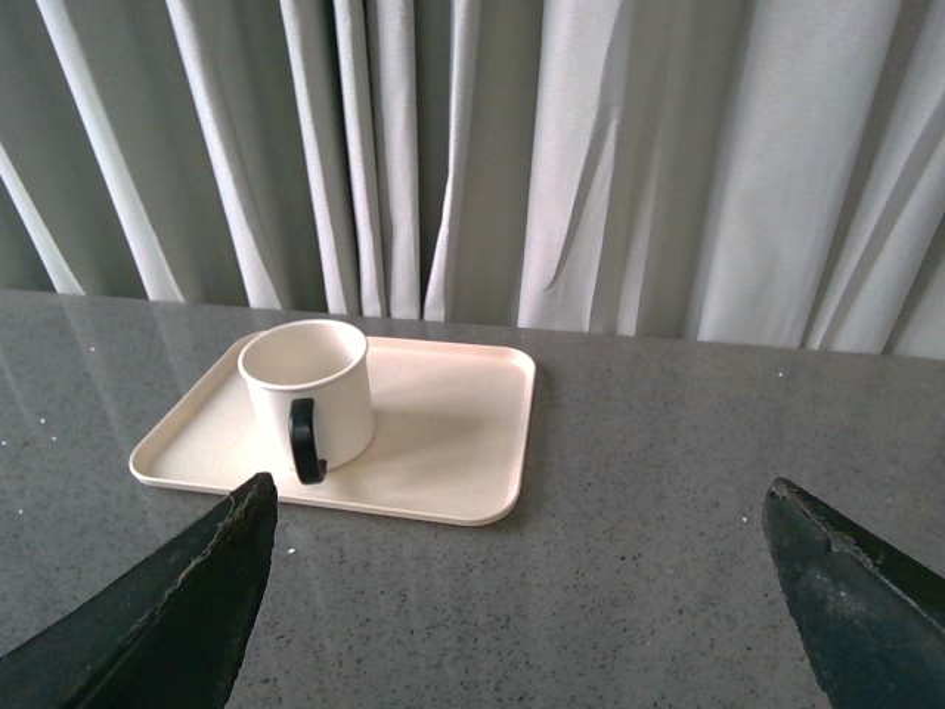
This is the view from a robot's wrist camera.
State the distance between the gripper fingertips and the mug. Report lengths in inches.
Distance is 16.5 in.
